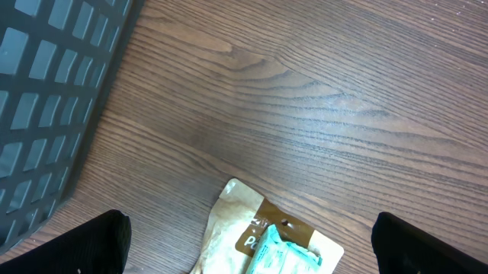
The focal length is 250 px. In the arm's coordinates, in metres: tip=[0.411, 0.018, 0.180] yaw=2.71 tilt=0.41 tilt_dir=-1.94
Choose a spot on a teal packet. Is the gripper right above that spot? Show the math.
Teal packet: at (282, 258)
Going straight down, the gripper lands at: (249, 160)
Gap right in the picture ~ 0.035 m
Gap up in the picture ~ -0.095 m
Picture right, in the arm's axes = (cos(yaw), sin(yaw)) = (cos(2.71), sin(2.71)) = (-0.908, 0.418)
Picture up, in the arm's axes = (-sin(yaw), cos(yaw)) = (-0.418, -0.908)
Move = gap right * picture right + gap up * picture up = 0.035 * (-0.908, 0.418) + (-0.095) * (-0.418, -0.908) = (0.008, 0.101) m
Target = tip + move = (0.411, 0.018) + (0.008, 0.101) = (0.419, 0.119) m
Length of the move = sqrt(0.008**2 + 0.101**2) = 0.101 m
Lined up (within 0.02 m)? 0.101 >= 0.02, so no
